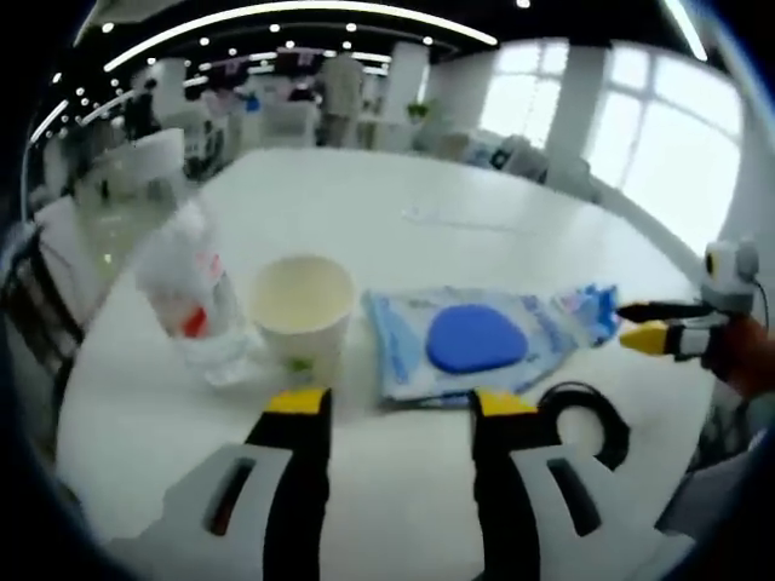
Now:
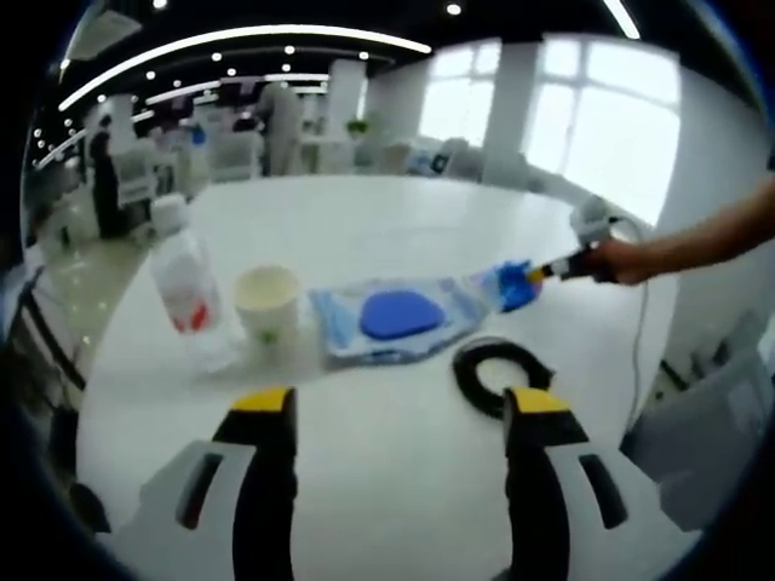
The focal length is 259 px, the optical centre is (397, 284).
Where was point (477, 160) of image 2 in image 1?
[539, 161]
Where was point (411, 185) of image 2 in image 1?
[476, 177]
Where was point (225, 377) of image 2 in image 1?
[235, 398]
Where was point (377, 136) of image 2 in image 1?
[436, 122]
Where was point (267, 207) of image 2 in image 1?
[317, 178]
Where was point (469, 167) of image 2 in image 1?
[530, 167]
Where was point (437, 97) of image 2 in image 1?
[501, 91]
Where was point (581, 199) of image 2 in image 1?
[638, 218]
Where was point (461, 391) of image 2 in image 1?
hidden
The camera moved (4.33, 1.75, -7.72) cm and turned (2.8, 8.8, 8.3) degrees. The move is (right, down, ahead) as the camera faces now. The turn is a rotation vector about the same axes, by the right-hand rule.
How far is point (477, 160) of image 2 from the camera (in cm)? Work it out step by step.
Same point in image 1: (539, 161)
Lens distortion: too large to triangulate
Estimated depth ≈ 225.6 cm
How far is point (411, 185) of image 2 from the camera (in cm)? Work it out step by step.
Same point in image 1: (476, 177)
Lens distortion: too large to triangulate
Estimated depth ≈ 96.3 cm
